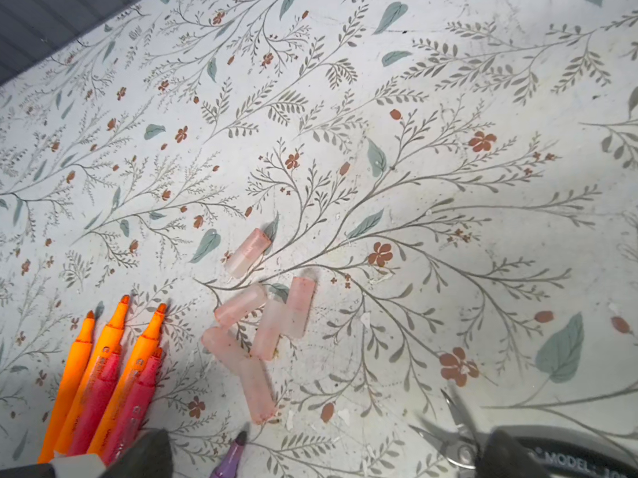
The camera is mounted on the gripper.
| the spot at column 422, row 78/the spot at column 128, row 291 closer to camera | spot at column 422, row 78 |
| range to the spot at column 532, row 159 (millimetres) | 219 |
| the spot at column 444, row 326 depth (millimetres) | 214 |
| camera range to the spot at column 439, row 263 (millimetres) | 226 |
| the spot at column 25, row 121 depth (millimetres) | 571 |
